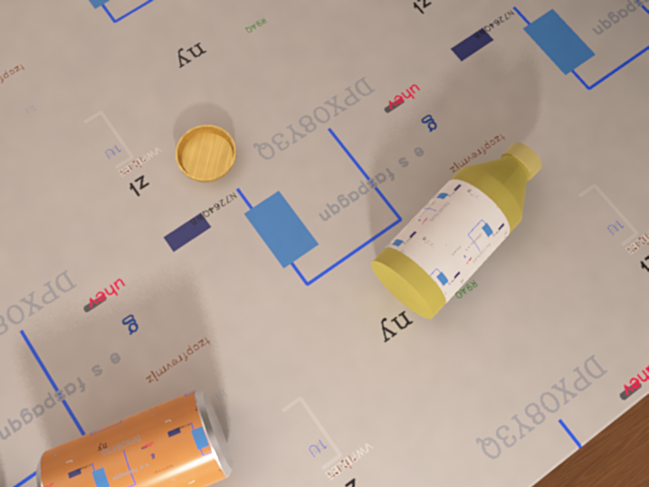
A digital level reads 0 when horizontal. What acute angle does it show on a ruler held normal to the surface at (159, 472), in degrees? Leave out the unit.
65

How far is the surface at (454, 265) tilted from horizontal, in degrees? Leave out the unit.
37

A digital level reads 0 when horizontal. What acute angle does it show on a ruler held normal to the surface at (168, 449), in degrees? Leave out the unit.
85

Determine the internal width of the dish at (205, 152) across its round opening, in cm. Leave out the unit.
4.7

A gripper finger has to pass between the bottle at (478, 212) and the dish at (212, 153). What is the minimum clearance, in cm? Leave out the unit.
14.5

